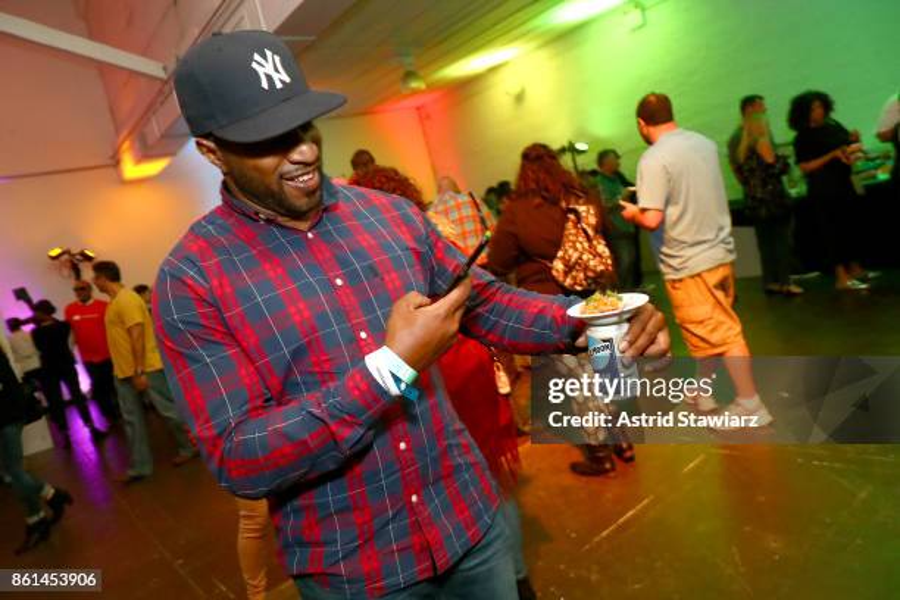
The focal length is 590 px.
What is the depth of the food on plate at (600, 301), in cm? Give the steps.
Edges: (583, 304), (622, 301)
Physical span ≈ 8.3 cm
Span in the image = √((622 − 583)² + (304 − 301)²) = 39 px
Distance = focal length × physical span / span in the image = 590 × 8.3 / 39 = 125.6 cm
